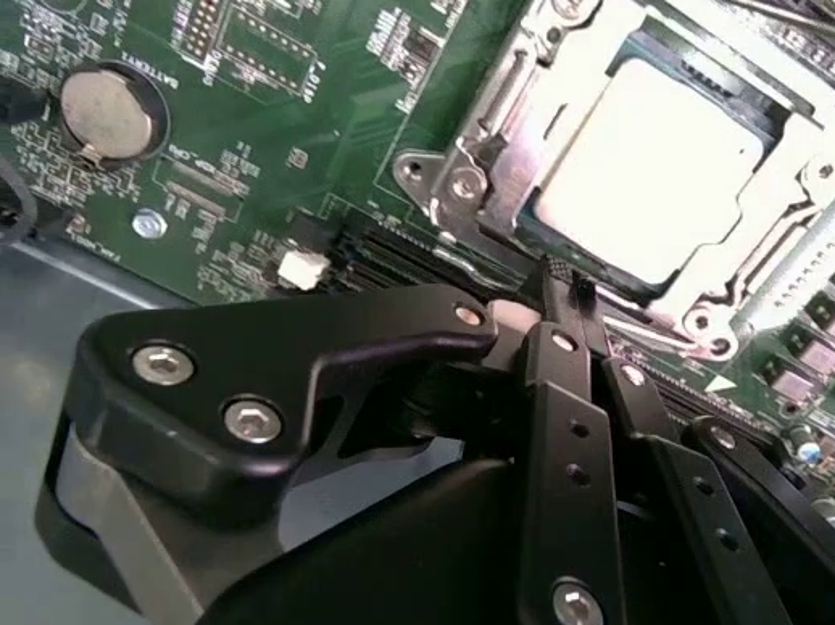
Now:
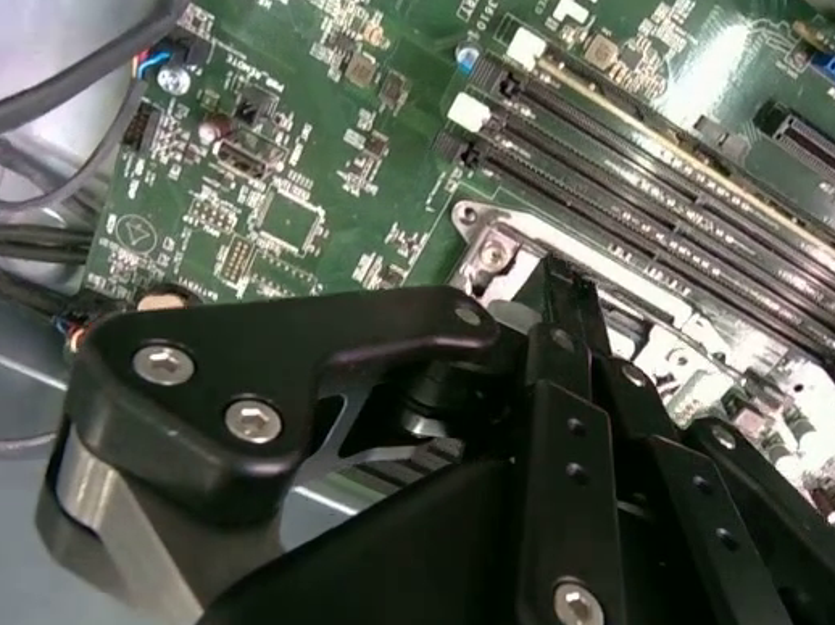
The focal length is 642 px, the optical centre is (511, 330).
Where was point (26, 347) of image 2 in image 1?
out of view
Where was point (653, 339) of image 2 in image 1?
[788, 136]
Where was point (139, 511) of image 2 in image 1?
on the gripper
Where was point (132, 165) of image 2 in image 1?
out of view
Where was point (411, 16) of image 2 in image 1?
out of view
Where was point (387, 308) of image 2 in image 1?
on the gripper
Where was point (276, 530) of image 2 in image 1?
on the gripper
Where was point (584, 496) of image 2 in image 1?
on the gripper
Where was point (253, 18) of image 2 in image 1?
out of view
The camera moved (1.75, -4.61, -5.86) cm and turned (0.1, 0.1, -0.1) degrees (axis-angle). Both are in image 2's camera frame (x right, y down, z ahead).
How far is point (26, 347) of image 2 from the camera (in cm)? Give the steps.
Match in image 1: out of view, so can't triangulate
Depth by eye ~ 21.6 cm
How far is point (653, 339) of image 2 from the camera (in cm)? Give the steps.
Match in image 1: (788, 136)
Lens distortion: small
With the camera's turn undone = (788, 136) rotated by (-0.1, -0.1, 0.1) degrees = (787, 138)
Shift in y = 138 - 339 = -201 px
Pixels from centre = 138 - 330 = -192 px
Depth = (focal length * move down - pixels from centre * move ahead) / shift = (642 * (-4.61) - (-192) * (-5.86)) / (-201) = (-2959.62 - 1125.12) / (-201) = -4084.74 / (-201) = 20.3 cm
